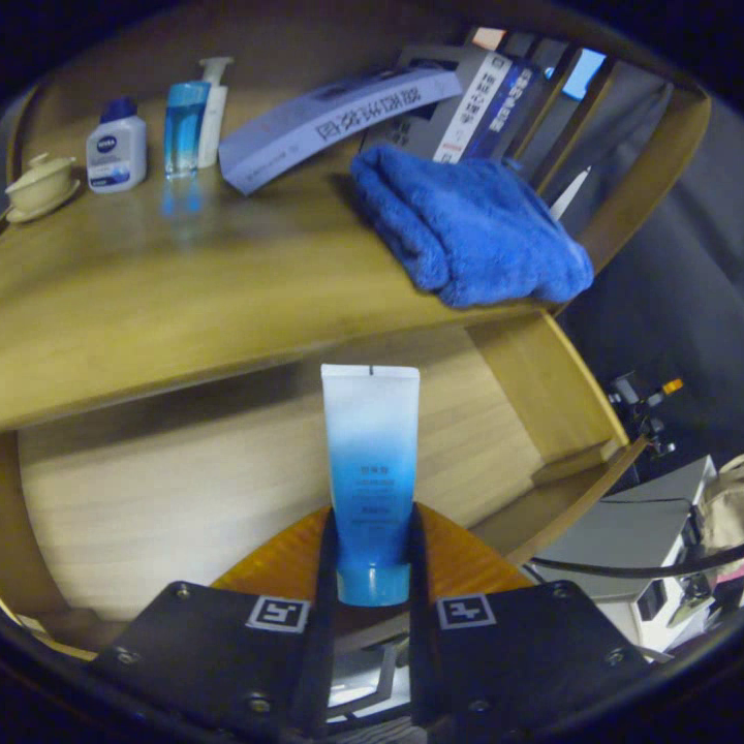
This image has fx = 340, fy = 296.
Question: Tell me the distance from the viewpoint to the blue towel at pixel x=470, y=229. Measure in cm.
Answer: ~18.6 cm.

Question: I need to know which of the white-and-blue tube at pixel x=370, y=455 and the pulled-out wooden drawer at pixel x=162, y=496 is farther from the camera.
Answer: The pulled-out wooden drawer.

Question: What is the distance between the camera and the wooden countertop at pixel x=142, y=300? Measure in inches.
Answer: ~6.1 in.

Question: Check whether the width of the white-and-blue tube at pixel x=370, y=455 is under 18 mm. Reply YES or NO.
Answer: NO.

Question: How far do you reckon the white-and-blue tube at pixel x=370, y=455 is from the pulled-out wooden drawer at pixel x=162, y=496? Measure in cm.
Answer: ~19.4 cm.

